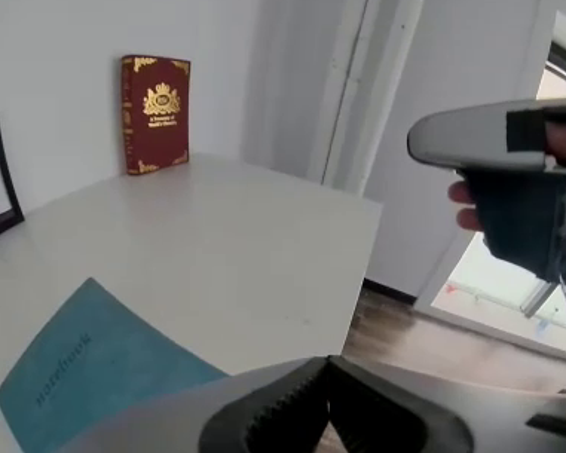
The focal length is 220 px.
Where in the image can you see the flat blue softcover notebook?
(88, 361)

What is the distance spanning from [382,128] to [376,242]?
60.6 centimetres

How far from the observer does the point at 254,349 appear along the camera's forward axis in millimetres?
192

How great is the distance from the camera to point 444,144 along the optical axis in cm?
9.5

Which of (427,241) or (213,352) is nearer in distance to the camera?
(213,352)

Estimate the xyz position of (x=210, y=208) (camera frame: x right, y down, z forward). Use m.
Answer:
(-0.135, -0.033, 0.414)

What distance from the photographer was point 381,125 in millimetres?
759

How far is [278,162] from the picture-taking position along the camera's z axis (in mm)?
1162

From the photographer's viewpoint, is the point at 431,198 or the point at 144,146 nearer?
the point at 144,146

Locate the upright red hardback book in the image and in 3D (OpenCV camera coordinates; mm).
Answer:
(155, 113), at (-313, -271, 492)

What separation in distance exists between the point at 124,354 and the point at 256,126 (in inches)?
37.56

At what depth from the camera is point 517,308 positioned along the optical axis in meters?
1.045

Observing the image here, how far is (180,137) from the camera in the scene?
582 millimetres

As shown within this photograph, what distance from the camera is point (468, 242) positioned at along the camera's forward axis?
882mm

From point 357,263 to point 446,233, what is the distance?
3.038ft

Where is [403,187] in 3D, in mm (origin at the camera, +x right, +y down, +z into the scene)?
(555, -189, 943)

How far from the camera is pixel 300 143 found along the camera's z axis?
105.3 cm

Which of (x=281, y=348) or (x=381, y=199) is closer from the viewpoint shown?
(x=281, y=348)

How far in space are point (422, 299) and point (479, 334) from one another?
49.1 centimetres
